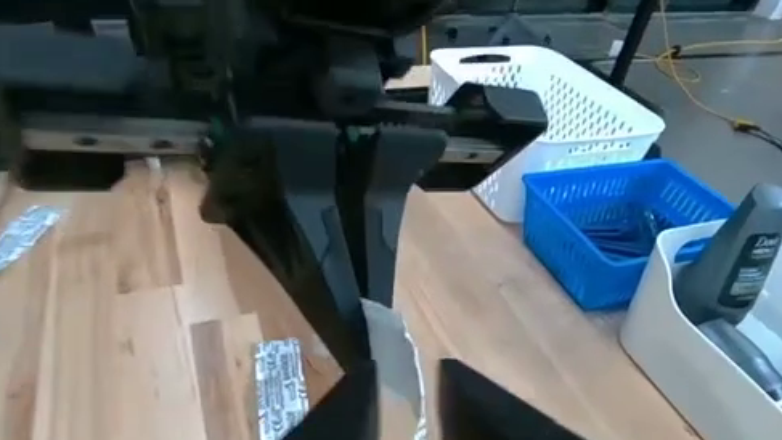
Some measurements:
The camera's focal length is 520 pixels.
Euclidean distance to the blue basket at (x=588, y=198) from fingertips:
0.39 metres
